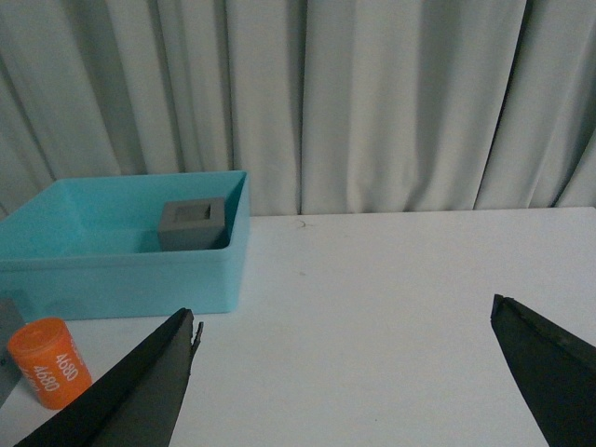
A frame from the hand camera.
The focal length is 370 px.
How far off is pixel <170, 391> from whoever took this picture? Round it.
Roughly 9 centimeters.
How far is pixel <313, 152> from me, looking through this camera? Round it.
Roughly 62 centimeters.
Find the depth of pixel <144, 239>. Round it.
Roughly 63 centimeters.
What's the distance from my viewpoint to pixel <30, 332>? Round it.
Roughly 34 centimeters.
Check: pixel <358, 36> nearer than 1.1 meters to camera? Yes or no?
Yes.
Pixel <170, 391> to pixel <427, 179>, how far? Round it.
Roughly 63 centimeters.
